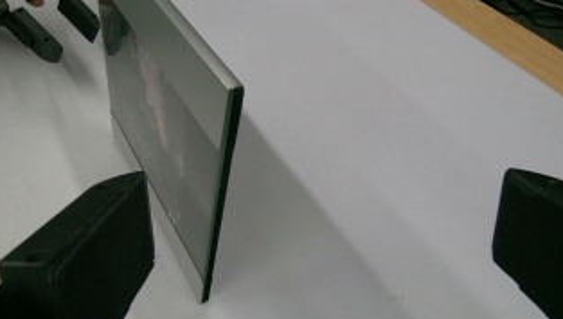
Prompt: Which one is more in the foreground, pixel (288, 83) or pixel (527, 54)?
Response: Pixel (288, 83)

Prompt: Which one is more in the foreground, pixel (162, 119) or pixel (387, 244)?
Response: Pixel (162, 119)

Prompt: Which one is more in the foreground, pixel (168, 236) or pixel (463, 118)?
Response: Pixel (168, 236)

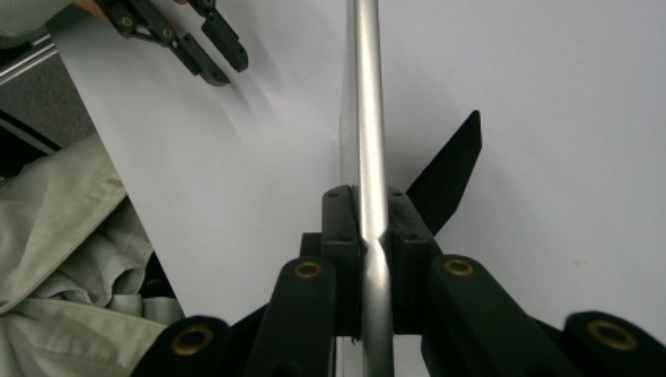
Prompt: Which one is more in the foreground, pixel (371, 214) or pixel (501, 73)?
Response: Pixel (371, 214)

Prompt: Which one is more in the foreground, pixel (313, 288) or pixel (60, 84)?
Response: Pixel (313, 288)

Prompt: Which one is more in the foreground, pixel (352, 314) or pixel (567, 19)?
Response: Pixel (352, 314)

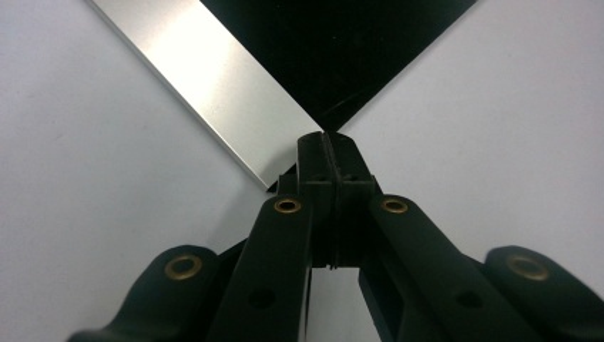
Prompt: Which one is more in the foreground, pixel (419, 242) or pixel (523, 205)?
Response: Pixel (419, 242)

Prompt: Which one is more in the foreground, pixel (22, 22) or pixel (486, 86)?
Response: Pixel (22, 22)

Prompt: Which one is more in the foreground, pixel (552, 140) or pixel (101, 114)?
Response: Pixel (101, 114)

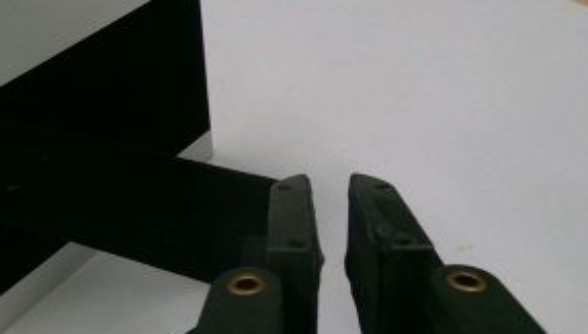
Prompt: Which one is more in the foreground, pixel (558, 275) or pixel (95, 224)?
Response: Pixel (95, 224)

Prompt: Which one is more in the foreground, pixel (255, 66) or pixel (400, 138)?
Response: Pixel (400, 138)

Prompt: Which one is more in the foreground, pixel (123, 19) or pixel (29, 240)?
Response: Pixel (123, 19)

